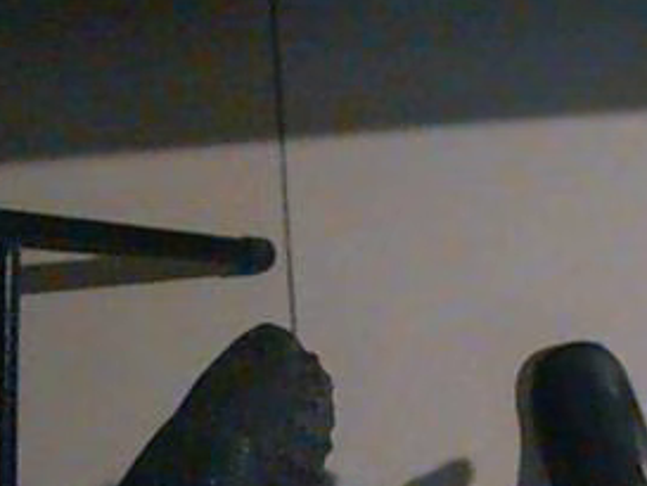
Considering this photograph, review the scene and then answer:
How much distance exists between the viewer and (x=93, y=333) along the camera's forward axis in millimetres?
688

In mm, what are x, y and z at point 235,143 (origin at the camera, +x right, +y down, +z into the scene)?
(-60, -67, 676)

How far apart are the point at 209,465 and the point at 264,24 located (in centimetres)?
62.3

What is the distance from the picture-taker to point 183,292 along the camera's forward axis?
2.225 feet

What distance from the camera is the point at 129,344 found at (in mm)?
683

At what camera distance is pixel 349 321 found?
65.3cm

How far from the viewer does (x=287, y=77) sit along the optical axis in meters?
0.671

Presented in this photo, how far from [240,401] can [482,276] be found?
1.849ft

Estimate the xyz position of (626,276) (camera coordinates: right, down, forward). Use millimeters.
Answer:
(201, 22, 616)

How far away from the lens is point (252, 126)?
0.674 metres

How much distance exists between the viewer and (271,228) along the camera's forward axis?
2.192ft

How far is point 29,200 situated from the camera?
0.702 metres

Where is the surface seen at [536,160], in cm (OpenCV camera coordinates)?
(14.2, -5.5, 63.3)

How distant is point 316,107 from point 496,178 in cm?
13.3

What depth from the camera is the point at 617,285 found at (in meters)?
0.616
